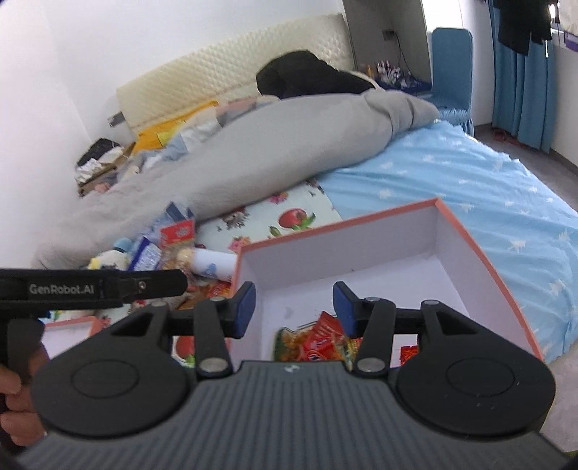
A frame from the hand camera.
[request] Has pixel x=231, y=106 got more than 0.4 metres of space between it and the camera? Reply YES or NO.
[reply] YES
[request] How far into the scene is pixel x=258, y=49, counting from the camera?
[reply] About 1.60 metres
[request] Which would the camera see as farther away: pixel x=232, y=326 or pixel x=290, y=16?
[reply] Pixel x=290, y=16
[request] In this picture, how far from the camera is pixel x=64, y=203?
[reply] About 1.37 metres
